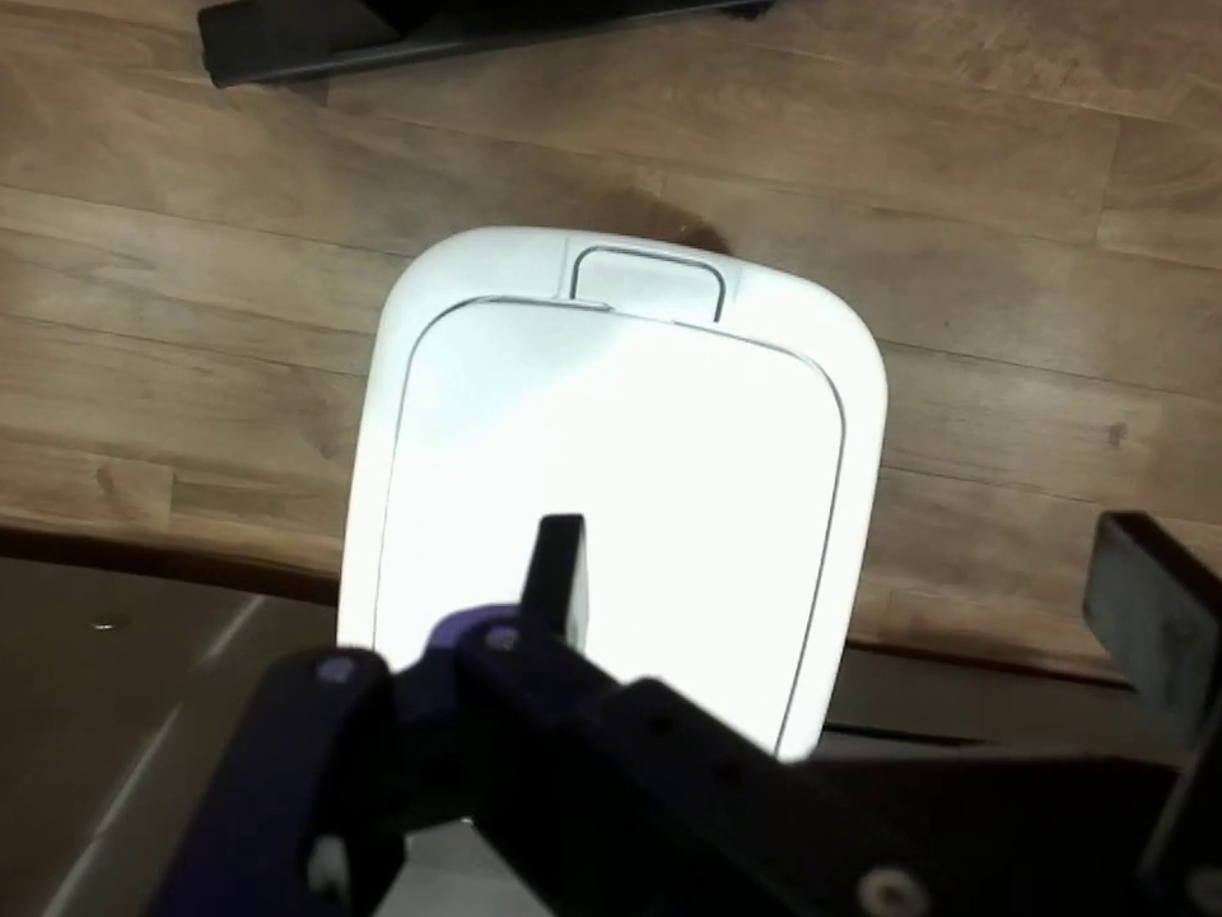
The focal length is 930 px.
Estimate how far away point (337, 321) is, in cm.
108.9
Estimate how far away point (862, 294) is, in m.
1.067
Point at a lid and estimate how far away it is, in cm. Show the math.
Location: (649, 424)
Edge pixels: (393, 464), (822, 556)
Size in pixels = √((822 - 393)² + (556 - 464)²) = 439 px
Real size ≈ 25.8 cm
Depth = focal length × real size / size in pixels = 930 × 25.8 / 439 = 54.7 cm
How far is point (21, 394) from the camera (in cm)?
111.3
